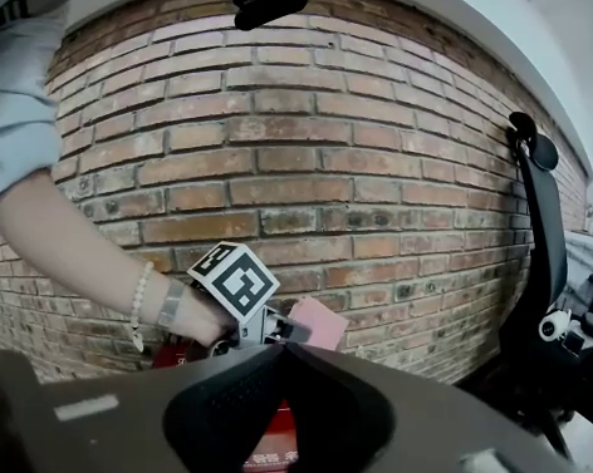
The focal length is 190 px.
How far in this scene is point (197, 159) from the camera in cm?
32.4

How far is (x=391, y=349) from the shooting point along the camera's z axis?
17.86 inches

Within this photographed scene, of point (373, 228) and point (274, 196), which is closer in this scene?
point (274, 196)

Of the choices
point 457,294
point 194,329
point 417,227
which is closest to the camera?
point 194,329

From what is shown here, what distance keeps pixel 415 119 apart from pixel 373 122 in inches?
4.77

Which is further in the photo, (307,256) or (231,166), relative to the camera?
(307,256)

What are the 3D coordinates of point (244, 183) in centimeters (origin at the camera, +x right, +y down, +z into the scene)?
(-9.6, -9.9, 34.3)

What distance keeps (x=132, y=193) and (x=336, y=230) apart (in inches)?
16.59

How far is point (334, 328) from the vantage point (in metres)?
0.303

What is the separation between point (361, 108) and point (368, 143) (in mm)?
79

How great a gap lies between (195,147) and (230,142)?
68mm

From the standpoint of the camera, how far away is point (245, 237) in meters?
0.359

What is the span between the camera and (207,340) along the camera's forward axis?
19.2 cm

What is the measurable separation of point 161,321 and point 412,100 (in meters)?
0.636

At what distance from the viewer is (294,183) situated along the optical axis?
1.172 ft

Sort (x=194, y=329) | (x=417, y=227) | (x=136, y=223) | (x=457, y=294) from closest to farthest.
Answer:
(x=194, y=329) → (x=136, y=223) → (x=417, y=227) → (x=457, y=294)

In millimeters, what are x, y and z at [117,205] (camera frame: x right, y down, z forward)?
(-369, -74, 303)

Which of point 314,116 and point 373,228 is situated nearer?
point 314,116

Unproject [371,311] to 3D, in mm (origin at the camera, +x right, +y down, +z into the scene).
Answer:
(183, 180, 422)

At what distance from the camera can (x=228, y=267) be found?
189mm

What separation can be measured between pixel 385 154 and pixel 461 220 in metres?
0.297

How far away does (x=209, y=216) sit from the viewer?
33.9 cm

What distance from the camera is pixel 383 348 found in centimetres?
44.8
